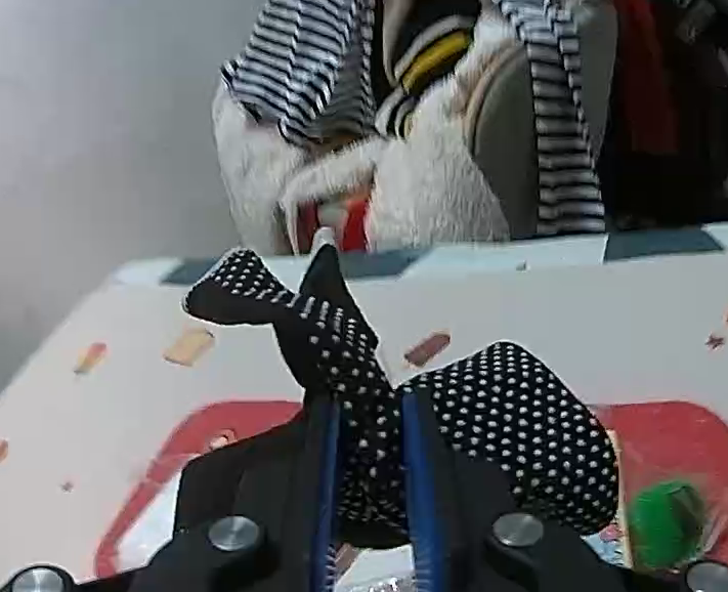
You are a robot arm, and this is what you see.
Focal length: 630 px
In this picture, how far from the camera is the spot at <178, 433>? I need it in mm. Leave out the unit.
455
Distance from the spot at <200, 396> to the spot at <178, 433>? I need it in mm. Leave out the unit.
39
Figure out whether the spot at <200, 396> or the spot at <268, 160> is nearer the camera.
spot at <200, 396>
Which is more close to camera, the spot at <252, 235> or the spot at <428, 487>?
spot at <428, 487>
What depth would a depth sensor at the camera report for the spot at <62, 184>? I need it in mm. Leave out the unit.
1022
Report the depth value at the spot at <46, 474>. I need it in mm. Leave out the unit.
454
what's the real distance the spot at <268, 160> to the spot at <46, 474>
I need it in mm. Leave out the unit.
602
